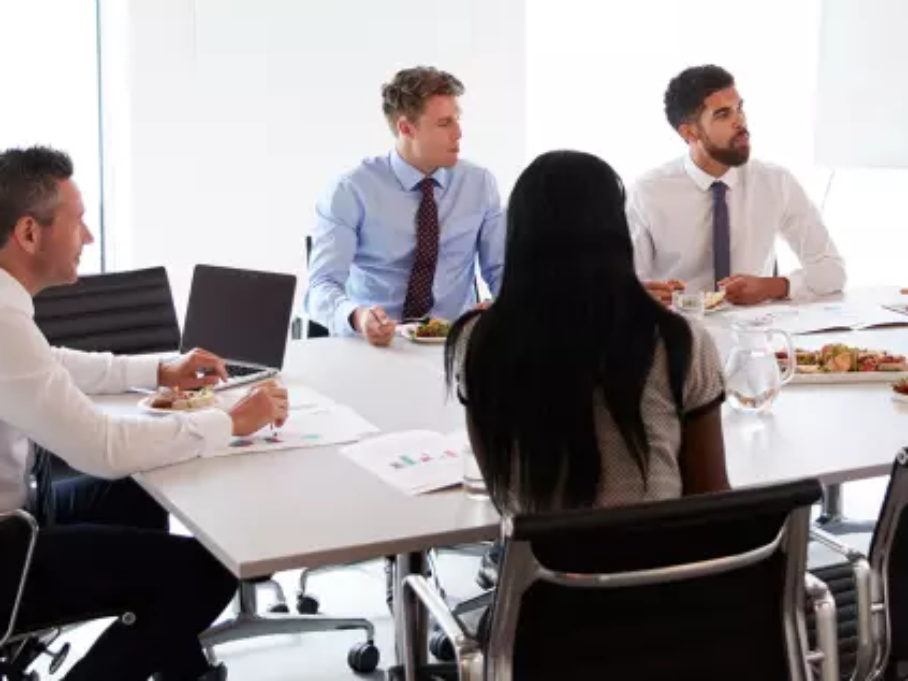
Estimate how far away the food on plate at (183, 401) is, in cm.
348.6
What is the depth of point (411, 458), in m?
3.20
